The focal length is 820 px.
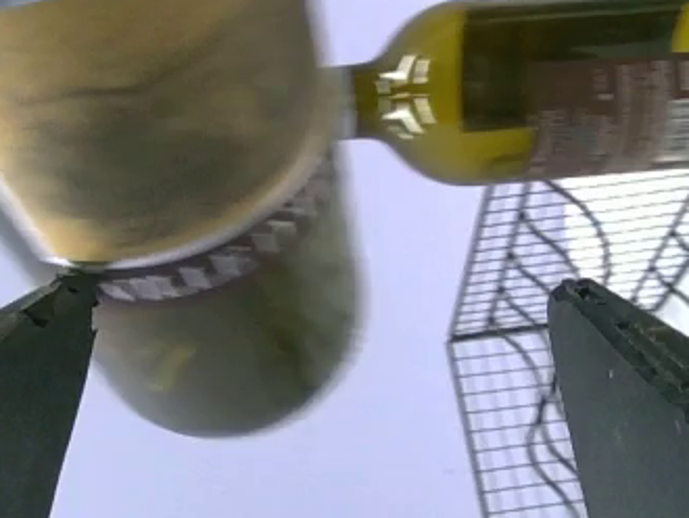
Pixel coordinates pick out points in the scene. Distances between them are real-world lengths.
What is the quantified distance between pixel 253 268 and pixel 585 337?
0.062 metres

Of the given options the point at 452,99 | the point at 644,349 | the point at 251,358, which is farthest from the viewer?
the point at 452,99

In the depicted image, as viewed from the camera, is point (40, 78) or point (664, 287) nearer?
point (40, 78)

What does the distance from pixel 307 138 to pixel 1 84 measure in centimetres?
5.2

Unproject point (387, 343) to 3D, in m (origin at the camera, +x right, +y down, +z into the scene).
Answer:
(0.038, 0.074, 0.733)

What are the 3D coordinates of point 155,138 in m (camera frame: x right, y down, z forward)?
(-0.028, -0.018, 0.123)

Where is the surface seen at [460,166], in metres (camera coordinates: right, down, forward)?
(0.044, -0.036, 0.310)

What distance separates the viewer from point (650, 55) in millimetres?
293

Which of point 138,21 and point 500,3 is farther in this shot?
point 500,3

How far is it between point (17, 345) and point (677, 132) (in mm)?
260

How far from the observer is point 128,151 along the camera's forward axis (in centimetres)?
12.3

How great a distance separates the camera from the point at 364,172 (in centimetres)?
71.8

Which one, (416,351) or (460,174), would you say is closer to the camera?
(460,174)

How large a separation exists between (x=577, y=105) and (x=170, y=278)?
0.195 metres

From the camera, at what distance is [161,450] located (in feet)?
2.363

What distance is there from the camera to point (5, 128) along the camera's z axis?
0.388 ft

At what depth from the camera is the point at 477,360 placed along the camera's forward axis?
718 mm

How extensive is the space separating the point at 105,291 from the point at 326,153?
0.157 feet

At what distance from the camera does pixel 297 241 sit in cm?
15.8

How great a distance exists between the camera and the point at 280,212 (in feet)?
0.485

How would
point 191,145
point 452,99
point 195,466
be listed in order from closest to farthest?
point 191,145 → point 452,99 → point 195,466

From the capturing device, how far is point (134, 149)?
0.404 feet
